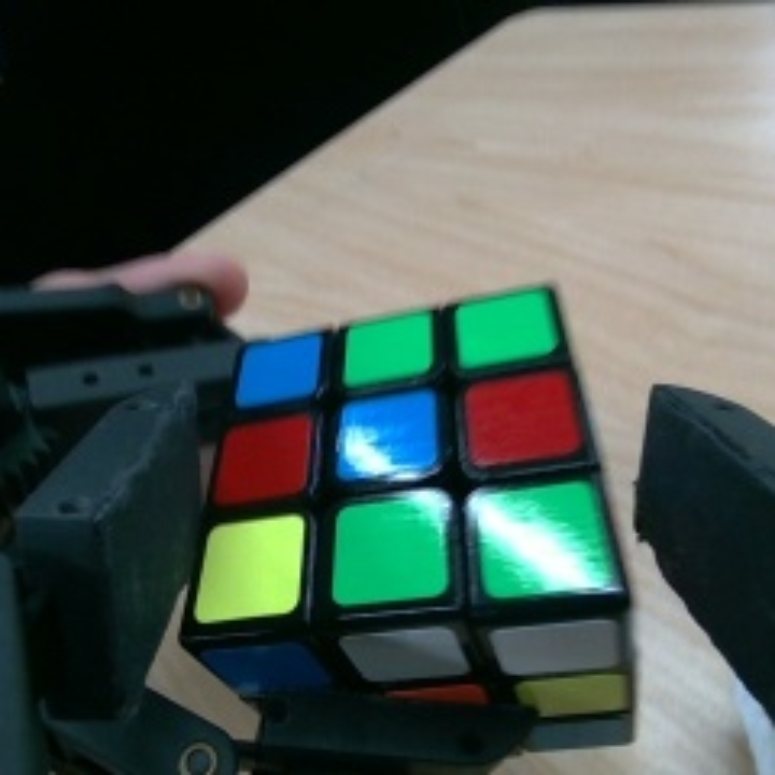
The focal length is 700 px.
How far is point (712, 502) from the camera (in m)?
0.081
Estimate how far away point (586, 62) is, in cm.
46.3
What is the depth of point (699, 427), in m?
0.083
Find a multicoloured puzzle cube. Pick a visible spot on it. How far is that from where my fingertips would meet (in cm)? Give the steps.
Where the fingertips would meet: at (418, 428), depth ≈ 11.2 cm
Multicoloured puzzle cube: at (408, 573), depth ≈ 7.4 cm
Forward = object depth - fingertip depth = 7.4 - 11.2 = -3.8 cm
Right of the fingertips ≈ -0.4 cm
Down from the fingertips ≈ 1.3 cm
Straight-line distance = sqrt(forward^2 + right^2 + down^2) = sqrt((-3.8)^2 + (-0.4)^2 + 1.3^2) = 4.0 cm
